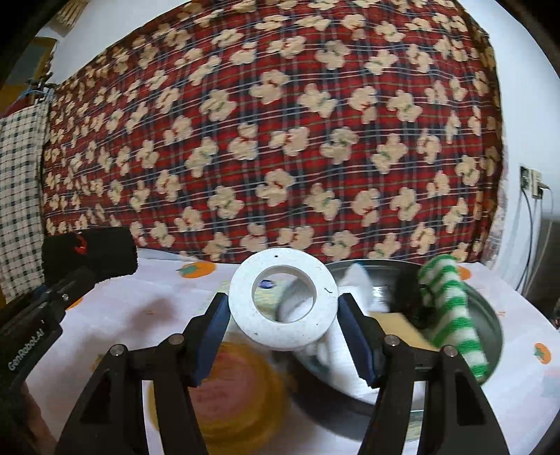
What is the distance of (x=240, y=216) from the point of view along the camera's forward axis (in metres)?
0.441

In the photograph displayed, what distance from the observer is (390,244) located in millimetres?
437

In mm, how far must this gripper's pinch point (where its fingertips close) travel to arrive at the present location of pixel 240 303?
29

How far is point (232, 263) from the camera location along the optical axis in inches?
19.65

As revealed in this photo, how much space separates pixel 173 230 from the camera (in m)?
0.475

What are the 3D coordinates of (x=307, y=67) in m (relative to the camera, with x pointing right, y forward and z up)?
(0.050, 0.319, 0.342)

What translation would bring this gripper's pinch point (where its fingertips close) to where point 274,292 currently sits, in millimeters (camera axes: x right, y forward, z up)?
(-11, 140, -29)

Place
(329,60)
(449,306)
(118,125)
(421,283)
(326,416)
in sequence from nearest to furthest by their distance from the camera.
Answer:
(326,416) < (449,306) < (421,283) < (329,60) < (118,125)

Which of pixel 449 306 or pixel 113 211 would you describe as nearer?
pixel 449 306

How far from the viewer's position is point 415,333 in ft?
0.528

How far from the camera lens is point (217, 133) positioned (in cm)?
38.2

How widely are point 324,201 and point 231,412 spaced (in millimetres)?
386

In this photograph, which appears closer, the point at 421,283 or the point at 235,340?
the point at 235,340

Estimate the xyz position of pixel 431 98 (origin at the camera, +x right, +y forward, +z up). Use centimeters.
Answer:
(31.5, 29.7, 30.2)

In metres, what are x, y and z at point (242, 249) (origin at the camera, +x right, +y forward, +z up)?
(-0.089, 0.479, -0.017)

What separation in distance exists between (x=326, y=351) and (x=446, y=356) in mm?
125

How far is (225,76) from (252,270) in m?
0.422

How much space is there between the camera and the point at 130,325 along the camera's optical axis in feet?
0.835

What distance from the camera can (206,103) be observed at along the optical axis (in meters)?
0.358

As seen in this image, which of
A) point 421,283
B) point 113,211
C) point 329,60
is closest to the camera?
point 421,283

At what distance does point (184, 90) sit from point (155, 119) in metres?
0.097

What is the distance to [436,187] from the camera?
0.380m

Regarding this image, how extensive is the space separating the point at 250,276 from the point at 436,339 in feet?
0.676

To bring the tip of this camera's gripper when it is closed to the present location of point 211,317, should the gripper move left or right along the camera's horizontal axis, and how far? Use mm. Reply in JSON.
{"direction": "left", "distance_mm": 35}

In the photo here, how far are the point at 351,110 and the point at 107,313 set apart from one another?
581mm

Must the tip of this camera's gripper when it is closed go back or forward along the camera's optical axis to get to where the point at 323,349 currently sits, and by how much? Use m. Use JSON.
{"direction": "forward", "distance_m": 0.043}

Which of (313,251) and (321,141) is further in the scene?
(313,251)
